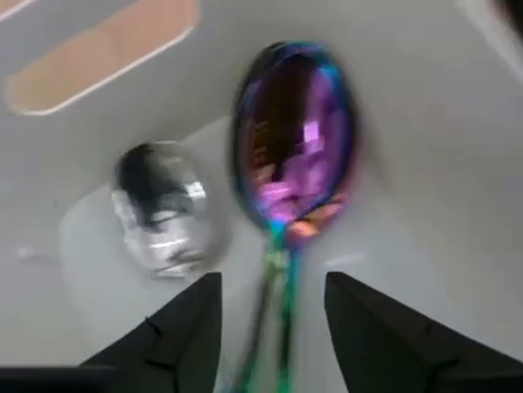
> how far r the fingers from the iridescent spoon seen at x=292, y=133
(Unit: cm) Answer in a sentence.
Measured from the fingertips, the iridescent spoon seen at x=292, y=133 is 5.0 centimetres away.
